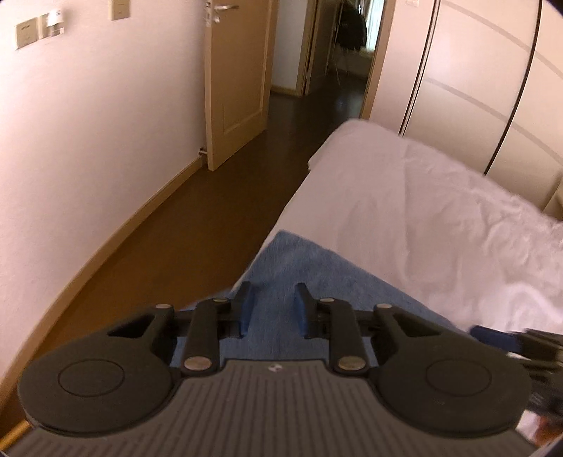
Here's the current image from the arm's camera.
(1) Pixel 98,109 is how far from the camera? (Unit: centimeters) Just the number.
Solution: 78.0
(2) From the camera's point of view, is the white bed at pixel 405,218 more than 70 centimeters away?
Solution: no
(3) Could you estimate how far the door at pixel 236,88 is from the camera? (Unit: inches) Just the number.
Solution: 59.9
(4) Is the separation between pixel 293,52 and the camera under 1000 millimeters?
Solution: no
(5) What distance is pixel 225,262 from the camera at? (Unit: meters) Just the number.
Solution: 1.197
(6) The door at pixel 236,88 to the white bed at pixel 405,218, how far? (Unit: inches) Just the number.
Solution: 55.6
